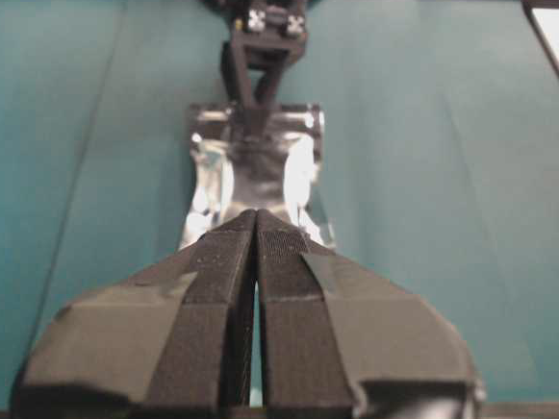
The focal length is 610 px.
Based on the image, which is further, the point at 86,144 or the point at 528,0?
the point at 528,0

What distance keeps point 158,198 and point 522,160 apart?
0.343m

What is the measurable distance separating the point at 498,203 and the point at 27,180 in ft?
1.374

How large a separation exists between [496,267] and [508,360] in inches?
3.30

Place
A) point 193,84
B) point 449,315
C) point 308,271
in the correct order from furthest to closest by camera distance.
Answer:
point 193,84
point 449,315
point 308,271

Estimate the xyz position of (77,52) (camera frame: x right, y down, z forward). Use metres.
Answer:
(-0.226, -0.176, 0.679)

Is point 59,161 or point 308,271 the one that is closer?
point 308,271

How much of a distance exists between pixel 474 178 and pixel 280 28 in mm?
225

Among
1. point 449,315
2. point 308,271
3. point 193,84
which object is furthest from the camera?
point 193,84

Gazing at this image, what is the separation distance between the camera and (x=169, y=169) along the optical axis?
0.554 m

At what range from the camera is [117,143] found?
57.5 centimetres

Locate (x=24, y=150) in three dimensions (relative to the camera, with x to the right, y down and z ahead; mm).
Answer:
(-238, -55, 566)

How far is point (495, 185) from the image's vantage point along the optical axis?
55.9cm

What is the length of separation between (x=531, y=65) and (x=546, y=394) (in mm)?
416

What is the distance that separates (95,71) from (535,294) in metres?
0.485

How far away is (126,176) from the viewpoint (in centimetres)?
54.7

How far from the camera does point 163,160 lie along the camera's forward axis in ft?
1.843

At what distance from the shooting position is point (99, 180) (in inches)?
21.31

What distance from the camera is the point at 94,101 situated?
0.620 meters

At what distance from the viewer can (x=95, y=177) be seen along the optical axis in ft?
1.785

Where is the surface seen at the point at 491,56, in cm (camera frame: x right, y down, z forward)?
(24.5, -17.8, 70.7)

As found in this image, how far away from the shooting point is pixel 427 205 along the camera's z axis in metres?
0.537
